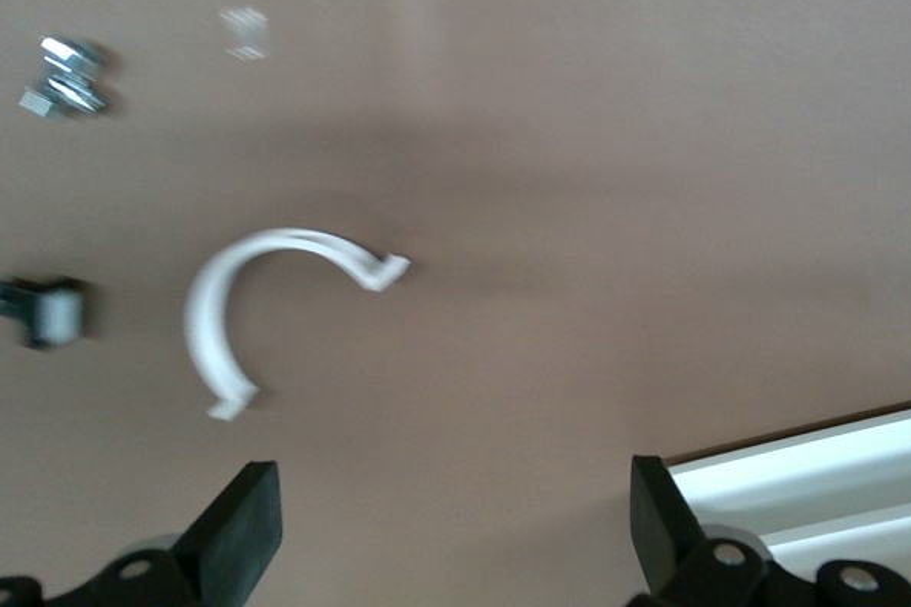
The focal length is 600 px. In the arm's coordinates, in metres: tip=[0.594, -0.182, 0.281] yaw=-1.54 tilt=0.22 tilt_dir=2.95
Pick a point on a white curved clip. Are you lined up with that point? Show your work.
White curved clip: pixel (373, 273)
Going straight down, the gripper lands at: (500, 212)
Gap right in the image ≈ -0.096 m
Gap up in the image ≈ -0.045 m
Image right, in the arm's axes = (cos(yaw), sin(yaw)) = (cos(-1.54), sin(-1.54)) = (0.031, -1.000)
Image up, in the arm's axes = (-sin(yaw), cos(yaw)) = (1.000, 0.031)
Move = gap right * image right + gap up * image up = -0.096 * (0.031, -1.000) + (-0.045) * (1.000, 0.031) = (-0.048, 0.095) m
New position = tip + move = (0.594, -0.182) + (-0.048, 0.095) = (0.546, -0.087) m
Distance to move = sqrt((-0.048)^2 + 0.095^2) = 0.106 m
Lined up (within 0.02 m)? 0.106 >= 0.02, so no
